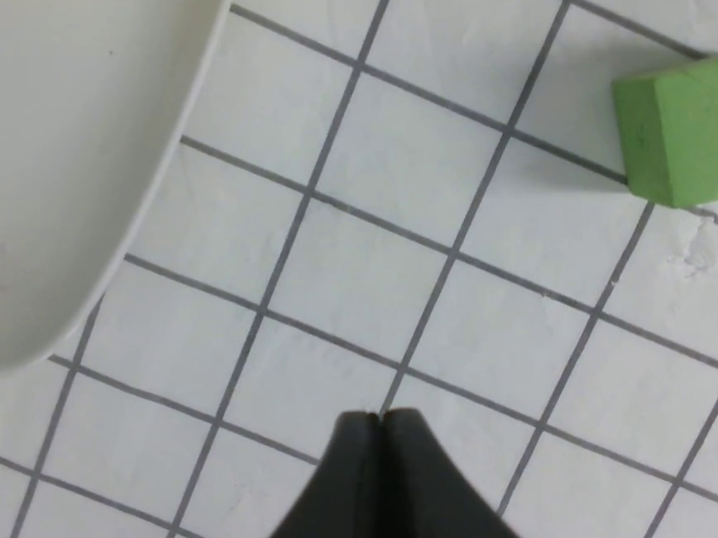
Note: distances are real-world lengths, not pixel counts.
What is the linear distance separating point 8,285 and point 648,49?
0.667 ft

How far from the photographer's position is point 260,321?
9.32 inches

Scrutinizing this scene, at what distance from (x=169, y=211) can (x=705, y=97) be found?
0.499 feet

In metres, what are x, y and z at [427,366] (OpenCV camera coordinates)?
(0.022, 0.031, 0.238)

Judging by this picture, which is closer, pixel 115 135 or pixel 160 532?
pixel 115 135

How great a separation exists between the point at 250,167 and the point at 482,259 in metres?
0.077

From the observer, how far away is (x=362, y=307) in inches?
9.27

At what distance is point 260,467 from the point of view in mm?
245

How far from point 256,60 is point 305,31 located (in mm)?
17

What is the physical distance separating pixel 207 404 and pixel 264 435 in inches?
0.83

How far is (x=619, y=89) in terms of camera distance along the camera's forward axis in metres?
0.215

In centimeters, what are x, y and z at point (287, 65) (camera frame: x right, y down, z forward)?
(-2.1, -6.0, 22.3)

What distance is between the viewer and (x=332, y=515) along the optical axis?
84 millimetres

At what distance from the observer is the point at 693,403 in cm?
23.9

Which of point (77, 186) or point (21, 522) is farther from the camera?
point (21, 522)

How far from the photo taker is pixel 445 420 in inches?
9.50

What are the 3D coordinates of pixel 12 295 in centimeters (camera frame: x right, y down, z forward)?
(-10.6, 0.8, 22.9)

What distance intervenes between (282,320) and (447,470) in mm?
147

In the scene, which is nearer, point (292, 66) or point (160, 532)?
point (292, 66)

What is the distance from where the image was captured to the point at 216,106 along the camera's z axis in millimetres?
225

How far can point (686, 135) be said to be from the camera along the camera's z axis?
19.0cm
